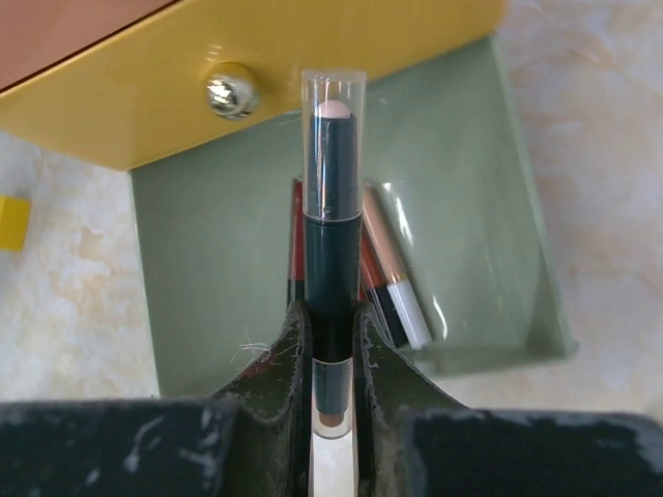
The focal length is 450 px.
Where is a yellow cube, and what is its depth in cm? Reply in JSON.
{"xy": [6, 216], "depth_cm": 40.9}
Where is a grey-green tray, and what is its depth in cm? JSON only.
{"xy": [445, 165], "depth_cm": 25.8}
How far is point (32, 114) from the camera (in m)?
0.190
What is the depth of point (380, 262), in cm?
26.9
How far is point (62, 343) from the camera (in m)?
0.391
